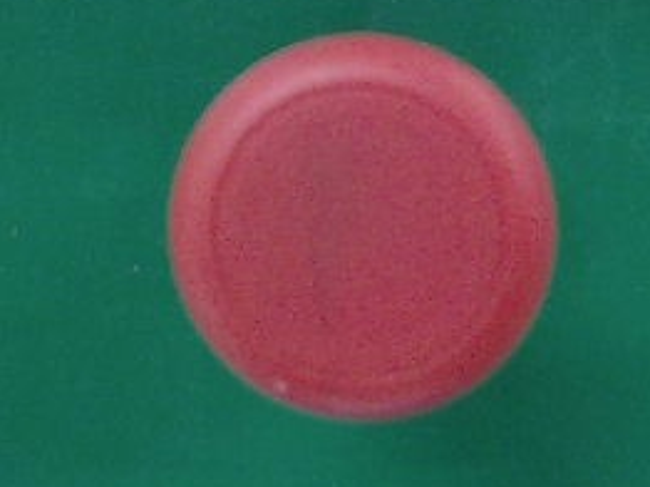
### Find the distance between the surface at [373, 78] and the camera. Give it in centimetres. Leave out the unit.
16.1

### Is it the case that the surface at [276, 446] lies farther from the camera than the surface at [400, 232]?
yes

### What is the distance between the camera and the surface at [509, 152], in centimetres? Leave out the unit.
16.3

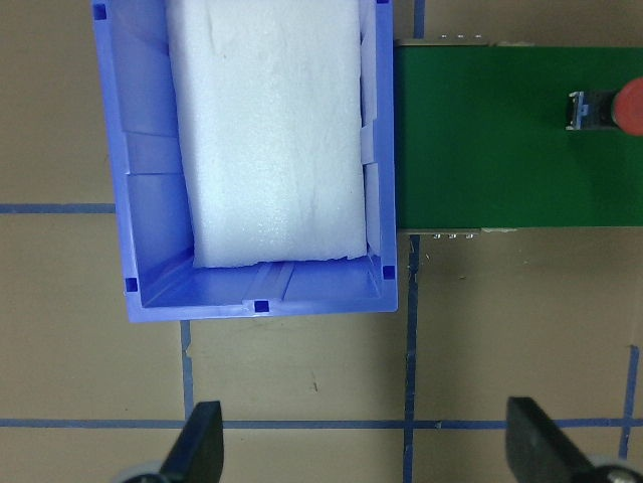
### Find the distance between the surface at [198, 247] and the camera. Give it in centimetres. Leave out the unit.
44.6

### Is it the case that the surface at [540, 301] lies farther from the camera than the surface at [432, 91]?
yes

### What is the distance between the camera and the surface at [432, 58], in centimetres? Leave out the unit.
38.1

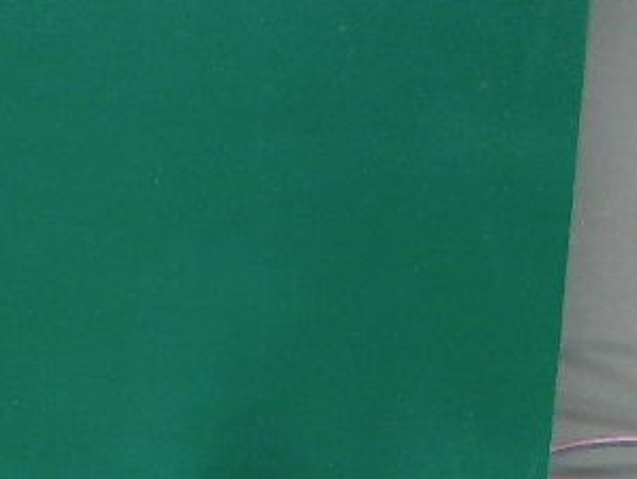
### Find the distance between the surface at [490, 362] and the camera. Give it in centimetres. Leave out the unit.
17.9

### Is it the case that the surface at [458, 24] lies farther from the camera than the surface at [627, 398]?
no

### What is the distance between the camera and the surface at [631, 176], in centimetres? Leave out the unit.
25.4

